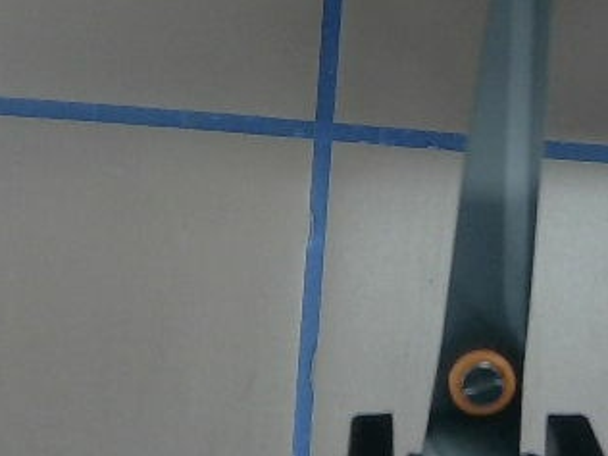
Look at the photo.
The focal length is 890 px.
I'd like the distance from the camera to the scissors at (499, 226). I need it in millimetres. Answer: 139mm
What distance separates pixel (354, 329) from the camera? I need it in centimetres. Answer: 50.5cm
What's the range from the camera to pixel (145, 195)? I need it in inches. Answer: 19.5in
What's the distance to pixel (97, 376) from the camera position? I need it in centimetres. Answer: 52.0cm
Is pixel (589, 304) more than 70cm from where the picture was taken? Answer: no
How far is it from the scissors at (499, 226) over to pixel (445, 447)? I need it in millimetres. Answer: 37mm
